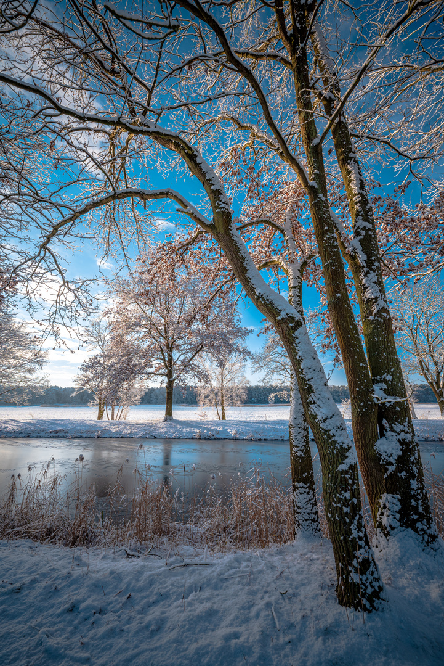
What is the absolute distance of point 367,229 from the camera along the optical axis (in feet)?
11.1

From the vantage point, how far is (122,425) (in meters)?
16.0

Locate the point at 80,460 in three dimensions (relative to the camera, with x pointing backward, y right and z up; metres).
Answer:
(-4.80, -2.62, -2.36)

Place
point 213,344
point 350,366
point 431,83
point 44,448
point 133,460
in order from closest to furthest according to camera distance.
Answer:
point 350,366 → point 431,83 → point 133,460 → point 44,448 → point 213,344

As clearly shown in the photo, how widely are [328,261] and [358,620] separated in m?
3.18

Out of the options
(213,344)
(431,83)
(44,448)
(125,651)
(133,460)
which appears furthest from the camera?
(213,344)

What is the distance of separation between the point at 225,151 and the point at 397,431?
17.6ft

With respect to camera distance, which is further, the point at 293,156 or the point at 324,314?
the point at 324,314

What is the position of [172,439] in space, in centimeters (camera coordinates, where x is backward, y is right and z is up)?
(-1379, -262, -569)

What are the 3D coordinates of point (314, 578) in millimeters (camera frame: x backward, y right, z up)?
(-2402, 857, -2278)

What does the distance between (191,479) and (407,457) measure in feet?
20.4

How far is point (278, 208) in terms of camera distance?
4.63 meters

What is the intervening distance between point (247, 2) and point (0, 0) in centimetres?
355

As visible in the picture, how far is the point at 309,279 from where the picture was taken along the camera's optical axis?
5.41m

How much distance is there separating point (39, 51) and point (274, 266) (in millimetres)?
4364

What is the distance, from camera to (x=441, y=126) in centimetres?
409

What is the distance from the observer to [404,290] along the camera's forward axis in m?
5.09

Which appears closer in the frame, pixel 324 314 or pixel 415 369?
pixel 324 314

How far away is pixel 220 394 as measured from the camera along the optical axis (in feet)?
78.2

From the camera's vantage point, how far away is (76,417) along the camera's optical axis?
25953mm

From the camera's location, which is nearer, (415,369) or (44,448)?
(44,448)

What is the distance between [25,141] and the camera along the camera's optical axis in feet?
12.4

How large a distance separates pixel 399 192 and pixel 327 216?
6.84 ft
